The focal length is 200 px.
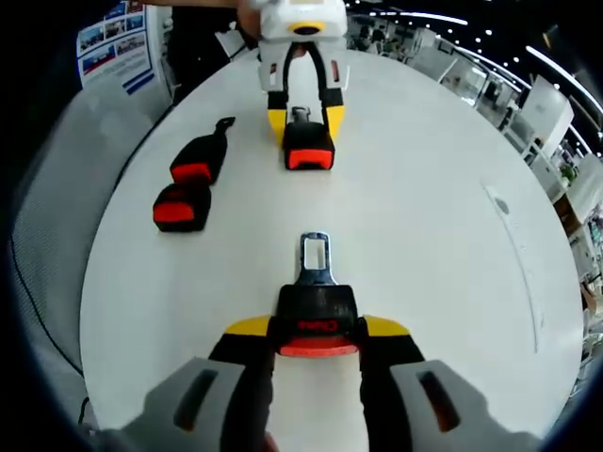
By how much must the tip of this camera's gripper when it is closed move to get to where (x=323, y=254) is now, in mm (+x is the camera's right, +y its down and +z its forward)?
(8, -42, 32)

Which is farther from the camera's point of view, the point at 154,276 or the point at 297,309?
the point at 154,276

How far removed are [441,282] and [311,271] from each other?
0.121 meters

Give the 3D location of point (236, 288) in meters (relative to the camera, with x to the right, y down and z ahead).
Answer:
(-0.054, 0.044, 0.139)

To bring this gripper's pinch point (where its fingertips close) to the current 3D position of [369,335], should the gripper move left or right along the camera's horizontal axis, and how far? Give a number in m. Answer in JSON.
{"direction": "right", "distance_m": 0.026}

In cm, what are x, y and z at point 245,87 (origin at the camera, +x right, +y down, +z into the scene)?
(-14.7, -33.5, 36.2)

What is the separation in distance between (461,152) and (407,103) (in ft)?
0.649

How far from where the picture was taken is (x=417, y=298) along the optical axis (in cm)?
14.2

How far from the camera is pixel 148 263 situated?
0.462ft

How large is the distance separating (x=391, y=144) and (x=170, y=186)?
0.282m

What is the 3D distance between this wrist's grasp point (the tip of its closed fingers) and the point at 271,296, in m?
0.036

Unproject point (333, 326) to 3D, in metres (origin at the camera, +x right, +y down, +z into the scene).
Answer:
(0.014, 0.055, 0.103)

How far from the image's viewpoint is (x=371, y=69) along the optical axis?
58.0 centimetres

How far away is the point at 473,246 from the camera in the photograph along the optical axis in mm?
171

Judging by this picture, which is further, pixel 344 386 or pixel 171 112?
pixel 171 112

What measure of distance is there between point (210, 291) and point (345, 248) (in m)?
0.114

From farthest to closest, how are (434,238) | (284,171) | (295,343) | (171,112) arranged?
1. (171,112)
2. (284,171)
3. (434,238)
4. (295,343)

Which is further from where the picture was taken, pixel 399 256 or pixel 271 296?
pixel 399 256

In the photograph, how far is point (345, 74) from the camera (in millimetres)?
166

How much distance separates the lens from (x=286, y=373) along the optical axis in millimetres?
110

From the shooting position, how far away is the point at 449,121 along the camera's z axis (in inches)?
14.45

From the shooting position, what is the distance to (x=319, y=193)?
0.192 metres

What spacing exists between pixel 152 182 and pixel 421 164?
0.363m

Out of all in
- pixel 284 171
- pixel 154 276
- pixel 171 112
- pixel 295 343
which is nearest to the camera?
pixel 295 343

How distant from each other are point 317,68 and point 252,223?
0.607ft

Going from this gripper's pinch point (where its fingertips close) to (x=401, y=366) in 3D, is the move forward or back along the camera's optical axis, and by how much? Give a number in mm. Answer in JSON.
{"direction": "back", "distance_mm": 70}

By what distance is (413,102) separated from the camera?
393mm
